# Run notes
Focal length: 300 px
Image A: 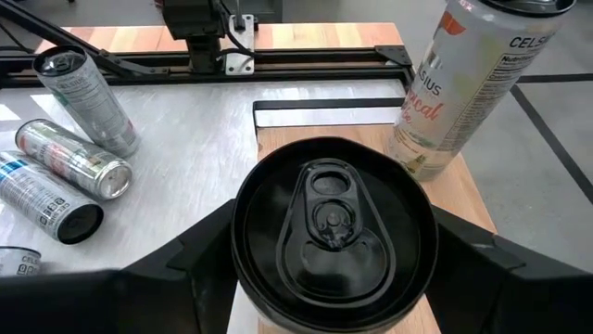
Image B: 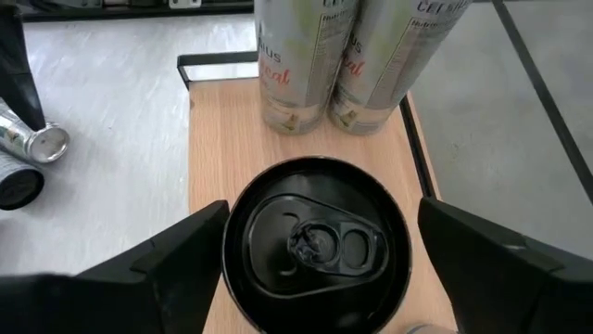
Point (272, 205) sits 109 mm from the camera.
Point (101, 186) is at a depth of 392 mm.
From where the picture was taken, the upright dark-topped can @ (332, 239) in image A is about 77 mm away.
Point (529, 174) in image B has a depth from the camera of 1355 mm.
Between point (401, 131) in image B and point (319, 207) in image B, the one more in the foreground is point (319, 207) in image B.
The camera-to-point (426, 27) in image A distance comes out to 2130 mm.
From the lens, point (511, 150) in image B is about 1392 mm away.
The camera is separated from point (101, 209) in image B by 381 mm.
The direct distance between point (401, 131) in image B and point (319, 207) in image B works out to 196 mm.
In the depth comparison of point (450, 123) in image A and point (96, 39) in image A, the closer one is point (450, 123) in image A.
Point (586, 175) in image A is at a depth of 1422 mm.
